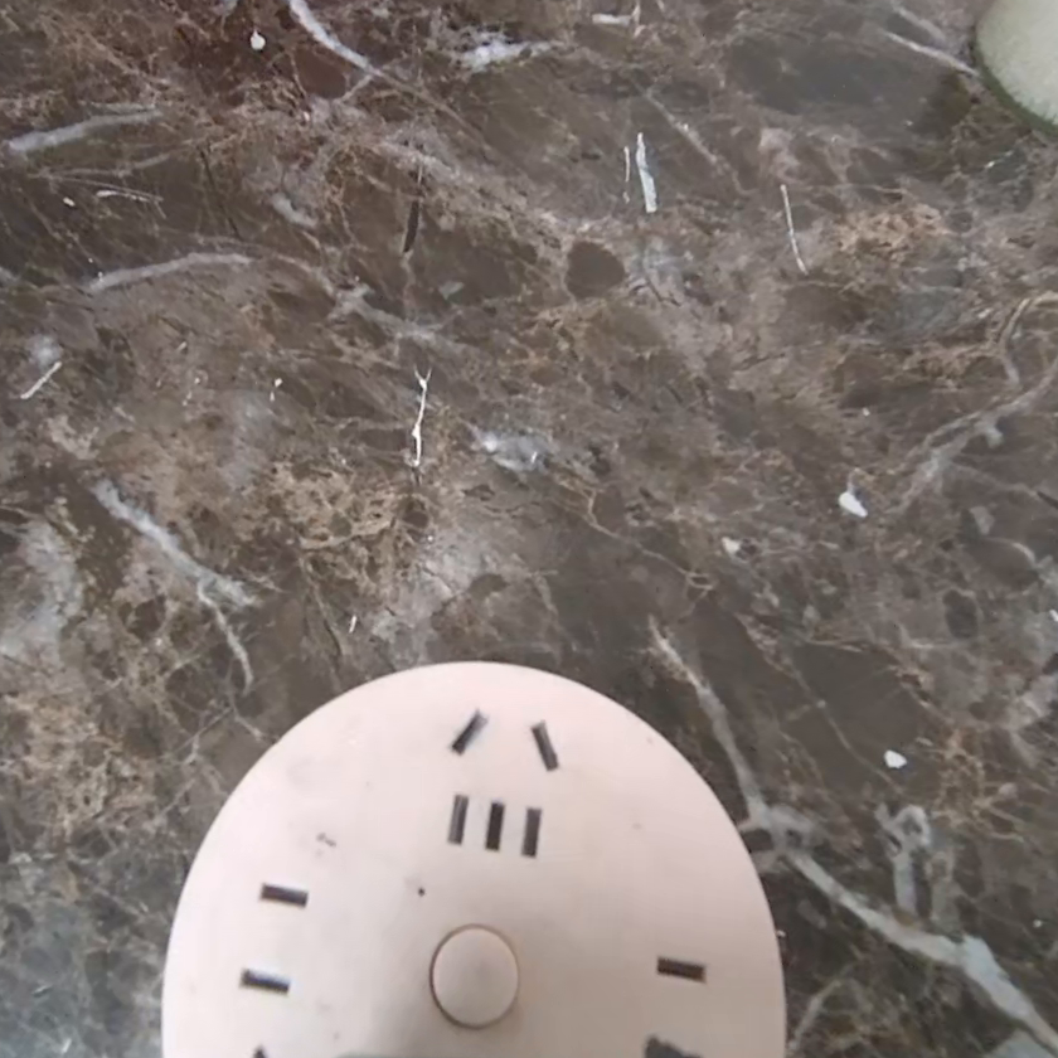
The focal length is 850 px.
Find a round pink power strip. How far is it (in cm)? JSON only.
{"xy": [475, 884], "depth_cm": 14.2}
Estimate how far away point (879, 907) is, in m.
0.17
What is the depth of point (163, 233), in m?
0.22
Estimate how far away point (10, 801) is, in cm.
17.5
